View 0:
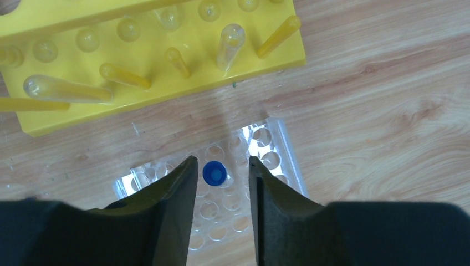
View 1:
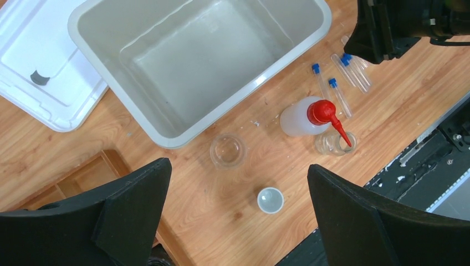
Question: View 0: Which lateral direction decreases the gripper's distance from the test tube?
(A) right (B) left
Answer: B

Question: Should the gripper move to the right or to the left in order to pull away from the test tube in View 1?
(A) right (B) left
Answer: B

